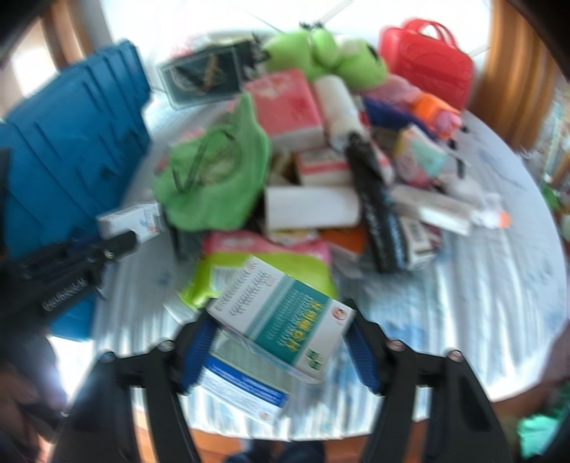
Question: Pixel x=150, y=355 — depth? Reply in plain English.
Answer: Estimated at 6.5 cm.

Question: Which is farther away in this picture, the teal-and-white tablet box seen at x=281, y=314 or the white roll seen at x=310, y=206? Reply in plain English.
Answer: It would be the white roll.

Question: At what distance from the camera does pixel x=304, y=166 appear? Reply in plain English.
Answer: 25.0 cm, roughly.

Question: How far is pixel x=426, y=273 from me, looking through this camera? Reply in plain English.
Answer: Estimated at 23.4 cm.

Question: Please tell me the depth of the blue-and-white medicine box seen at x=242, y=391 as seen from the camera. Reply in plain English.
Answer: 17.4 cm from the camera.

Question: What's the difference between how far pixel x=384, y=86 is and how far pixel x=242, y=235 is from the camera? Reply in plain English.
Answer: Pixel x=384, y=86 sits 5.8 cm further back.

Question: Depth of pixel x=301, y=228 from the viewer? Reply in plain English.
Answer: Roughly 23.3 cm.

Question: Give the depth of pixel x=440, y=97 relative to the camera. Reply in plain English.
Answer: It's roughly 41.2 cm from the lens.

